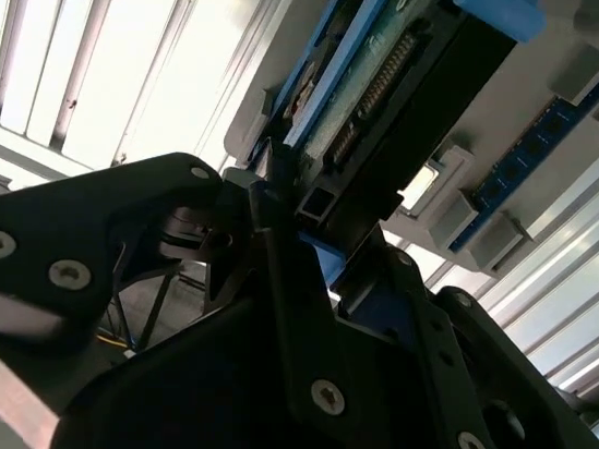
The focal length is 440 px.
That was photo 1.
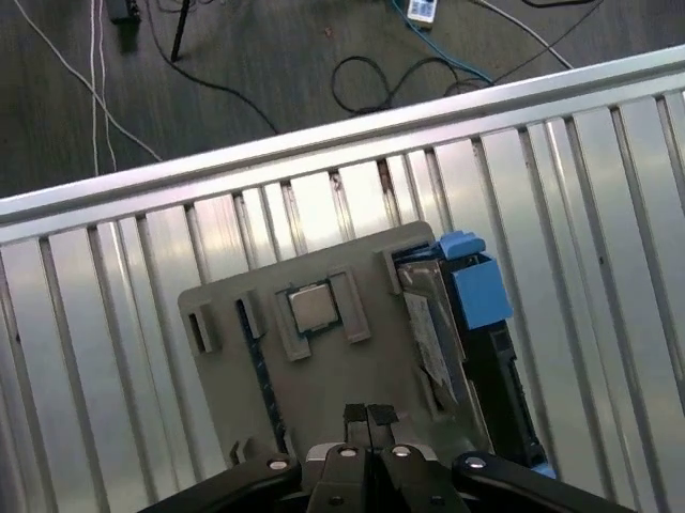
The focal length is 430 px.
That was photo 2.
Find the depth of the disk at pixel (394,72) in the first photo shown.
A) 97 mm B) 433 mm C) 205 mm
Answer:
A) 97 mm
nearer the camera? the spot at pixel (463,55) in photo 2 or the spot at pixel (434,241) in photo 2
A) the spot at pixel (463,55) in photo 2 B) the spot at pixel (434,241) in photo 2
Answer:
B) the spot at pixel (434,241) in photo 2
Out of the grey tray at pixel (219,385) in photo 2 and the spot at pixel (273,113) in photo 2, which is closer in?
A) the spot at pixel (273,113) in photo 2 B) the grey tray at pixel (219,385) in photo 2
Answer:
B) the grey tray at pixel (219,385) in photo 2
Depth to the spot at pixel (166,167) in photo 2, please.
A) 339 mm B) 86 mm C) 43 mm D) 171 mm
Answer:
A) 339 mm
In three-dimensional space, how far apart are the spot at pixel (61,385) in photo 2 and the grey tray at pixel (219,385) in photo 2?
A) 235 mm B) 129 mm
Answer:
B) 129 mm
